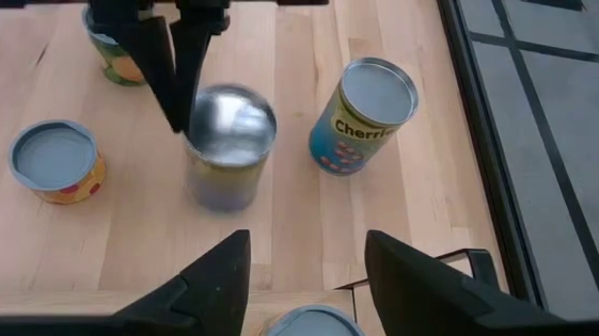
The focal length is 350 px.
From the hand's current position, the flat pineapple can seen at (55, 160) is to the left.
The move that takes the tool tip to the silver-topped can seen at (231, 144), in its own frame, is 41 mm left, 3 mm up and 133 mm forward.
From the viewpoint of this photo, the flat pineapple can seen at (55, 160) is 278 mm away.
